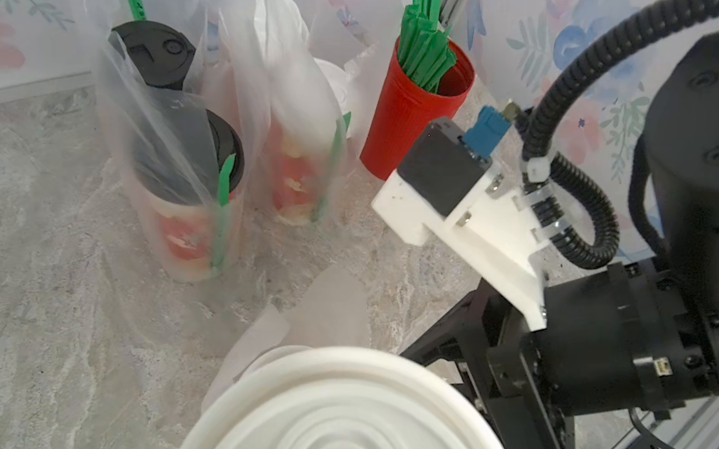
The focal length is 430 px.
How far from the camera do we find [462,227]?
188mm

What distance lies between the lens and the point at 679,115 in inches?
5.20

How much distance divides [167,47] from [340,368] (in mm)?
381

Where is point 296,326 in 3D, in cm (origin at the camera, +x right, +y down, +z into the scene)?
(-7.4, 11.4, 49.6)

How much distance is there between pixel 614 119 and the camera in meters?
0.703

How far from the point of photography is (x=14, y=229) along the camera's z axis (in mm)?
456

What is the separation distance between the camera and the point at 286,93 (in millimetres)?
403

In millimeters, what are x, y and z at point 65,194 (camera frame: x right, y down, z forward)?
(-333, -30, 491)

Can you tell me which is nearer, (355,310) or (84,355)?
(84,355)

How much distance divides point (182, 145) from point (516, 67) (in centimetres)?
69.4

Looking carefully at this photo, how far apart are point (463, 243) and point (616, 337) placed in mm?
70

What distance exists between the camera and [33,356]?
1.321ft

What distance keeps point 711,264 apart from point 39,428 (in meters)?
0.497

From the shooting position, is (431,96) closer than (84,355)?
No

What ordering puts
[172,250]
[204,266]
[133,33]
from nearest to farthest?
1. [133,33]
2. [172,250]
3. [204,266]

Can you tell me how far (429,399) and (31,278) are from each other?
493 mm

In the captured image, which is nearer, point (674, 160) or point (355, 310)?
point (674, 160)

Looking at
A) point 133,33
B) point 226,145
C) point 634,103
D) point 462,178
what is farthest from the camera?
point 634,103

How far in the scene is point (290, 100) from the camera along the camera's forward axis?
1.325ft

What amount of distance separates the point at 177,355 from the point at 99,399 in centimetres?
7.9

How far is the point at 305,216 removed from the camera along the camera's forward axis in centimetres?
54.1

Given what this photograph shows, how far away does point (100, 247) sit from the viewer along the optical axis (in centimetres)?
47.4

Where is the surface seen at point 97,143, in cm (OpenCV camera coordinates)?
(-31.7, -8.9, 53.4)
